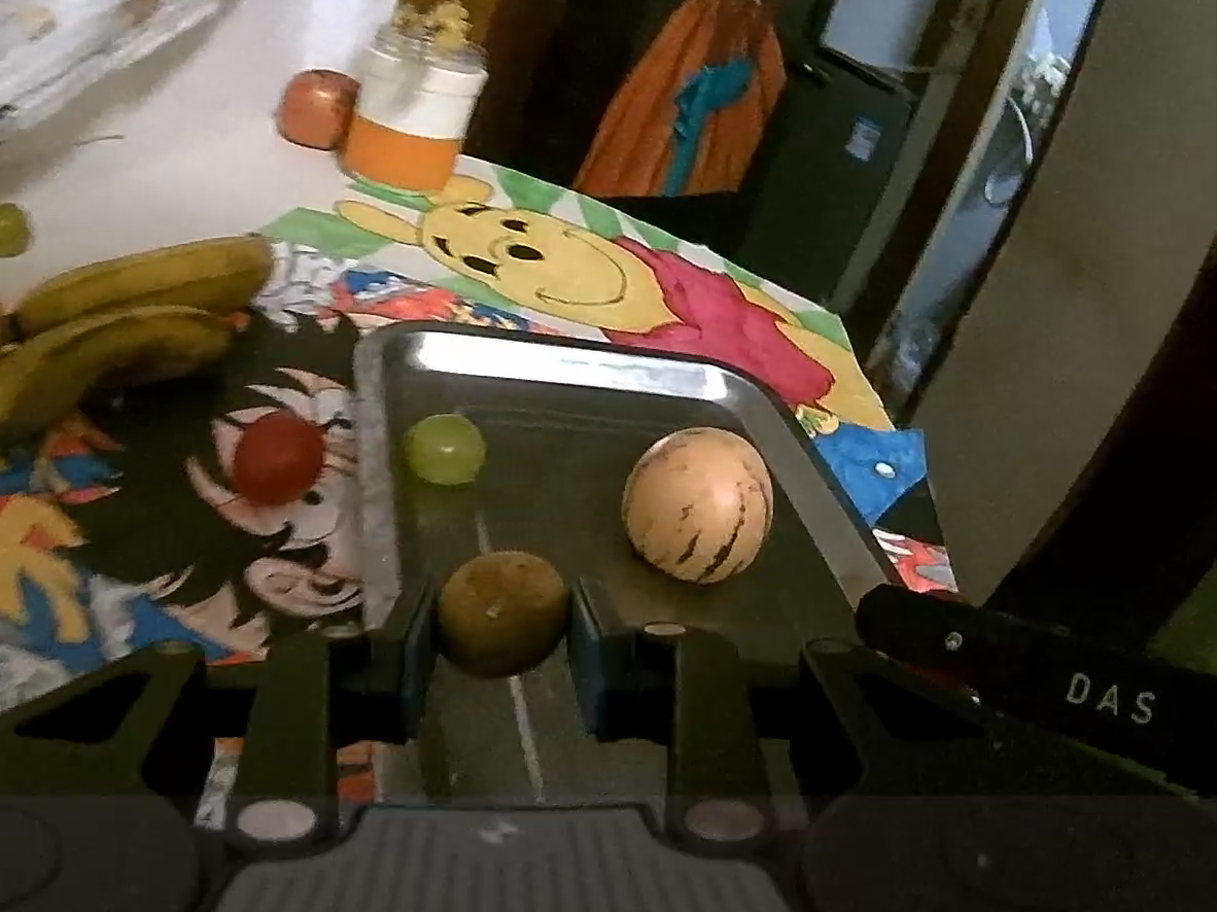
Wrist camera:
A vertical partition drawn in the image halfway between the striped melon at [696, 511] and the kiwi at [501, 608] splits the picture in two. Which part holds the striped melon: right or left? Answer in JSON.
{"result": "right"}
When carrying the striped melon past obstacles, does the arm need less clearance than with the grape at [444, 450]? Answer in JSON.
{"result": "no"}
If this photo were printed on thin paper and held up to a light, would the grape at [444, 450] look to the left or right of the striped melon when seen from the back? Answer in JSON.
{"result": "right"}
If told to leave out the wider object, which of the grape at [444, 450] or the striped melon would you keep? Answer in JSON.
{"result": "the grape"}
